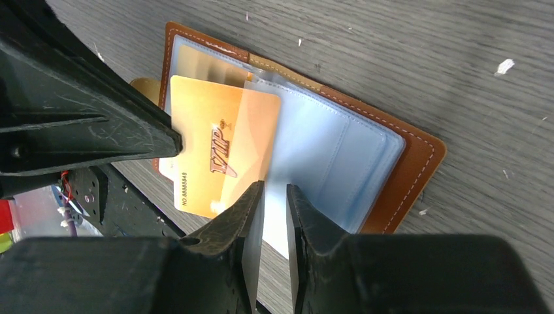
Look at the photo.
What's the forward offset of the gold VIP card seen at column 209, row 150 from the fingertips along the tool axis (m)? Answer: Moving straight along its axis, the tool tip reaches the level of the gold VIP card seen at column 209, row 150 after 0.018 m.
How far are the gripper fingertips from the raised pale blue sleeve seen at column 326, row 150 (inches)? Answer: The raised pale blue sleeve seen at column 326, row 150 sits 1.5 in from the gripper's fingertips.
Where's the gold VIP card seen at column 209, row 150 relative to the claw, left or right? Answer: To line up with the gold VIP card seen at column 209, row 150, the gripper must shift left.
